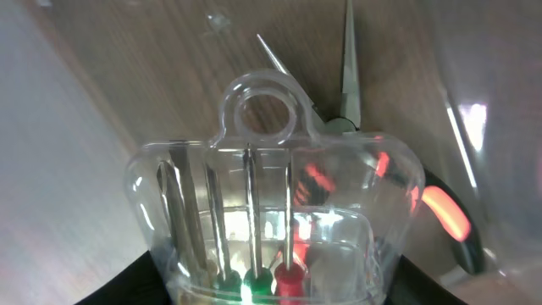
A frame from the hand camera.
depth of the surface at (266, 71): 0.139 m
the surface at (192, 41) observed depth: 0.138 m
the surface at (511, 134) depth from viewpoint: 0.139 m
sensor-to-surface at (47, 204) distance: 0.181 m
